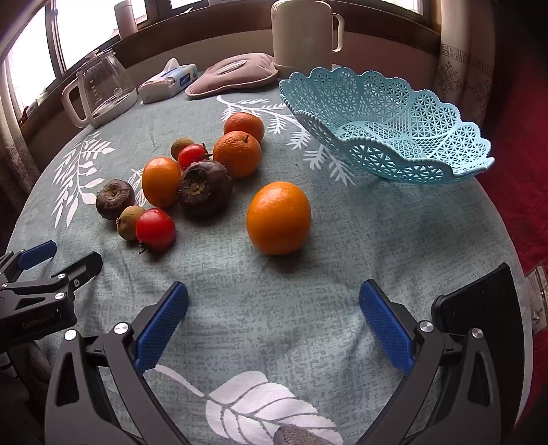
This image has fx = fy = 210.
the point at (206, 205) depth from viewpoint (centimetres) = 14.0
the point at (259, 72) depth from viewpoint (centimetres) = 28.7
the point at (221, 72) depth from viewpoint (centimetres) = 31.3
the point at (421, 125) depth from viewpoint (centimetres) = 19.2
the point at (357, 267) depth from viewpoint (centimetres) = 11.6
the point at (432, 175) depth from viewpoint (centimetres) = 9.9
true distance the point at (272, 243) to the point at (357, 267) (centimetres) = 5.3
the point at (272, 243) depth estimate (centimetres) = 11.2
